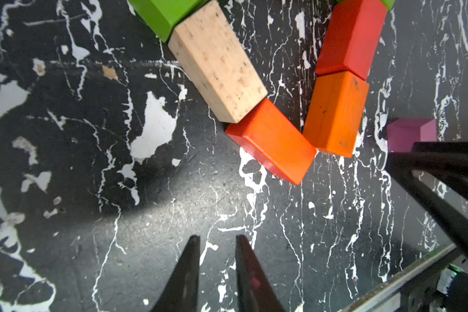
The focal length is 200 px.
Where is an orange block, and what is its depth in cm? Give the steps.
Position in the image: (332, 122)
Endpoints: (325, 151), (346, 71)
Apparent size = √((346 - 325)² + (151 - 71)²) = 83 px
Real size ≈ 5.9 cm
Distance from the camera = focal length × real size / apparent size = 200 × 5.9 / 83 = 14.2 cm
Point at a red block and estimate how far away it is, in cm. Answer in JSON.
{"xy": [354, 31], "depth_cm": 14.6}
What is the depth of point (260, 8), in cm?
14.7
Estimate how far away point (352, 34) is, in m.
0.146
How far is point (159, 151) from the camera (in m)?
0.130
